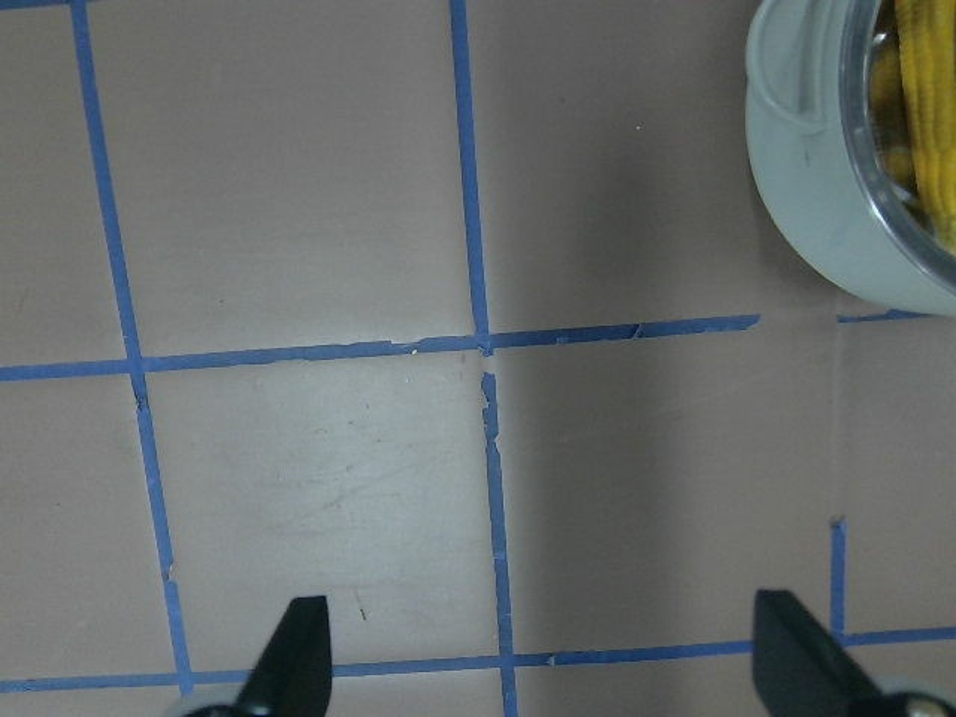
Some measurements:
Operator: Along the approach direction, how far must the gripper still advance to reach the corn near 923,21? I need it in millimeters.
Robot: ~220mm
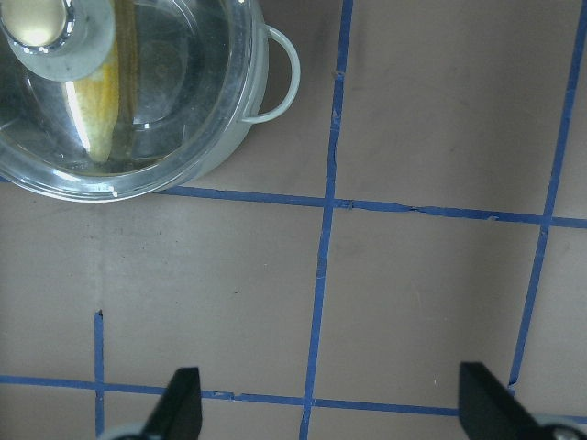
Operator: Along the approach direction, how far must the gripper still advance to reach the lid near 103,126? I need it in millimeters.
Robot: ~195mm
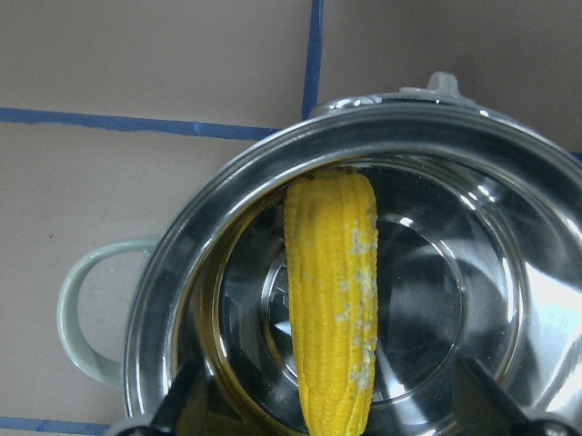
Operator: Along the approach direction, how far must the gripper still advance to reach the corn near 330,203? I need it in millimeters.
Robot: ~59mm
